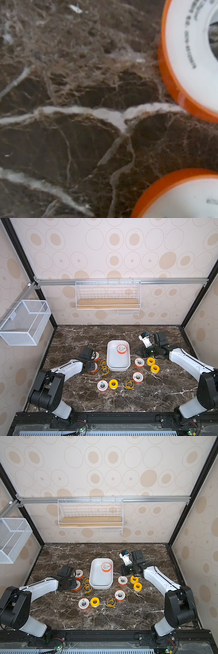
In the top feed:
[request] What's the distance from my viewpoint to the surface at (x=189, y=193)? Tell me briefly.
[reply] 9.4 centimetres or so.
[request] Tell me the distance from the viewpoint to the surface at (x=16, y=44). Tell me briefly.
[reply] Somewhere near 13.2 centimetres.
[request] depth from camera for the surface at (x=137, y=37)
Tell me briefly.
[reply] The camera is 12.5 centimetres from the surface at (x=137, y=37).
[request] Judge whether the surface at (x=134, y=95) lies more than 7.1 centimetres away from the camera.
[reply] Yep
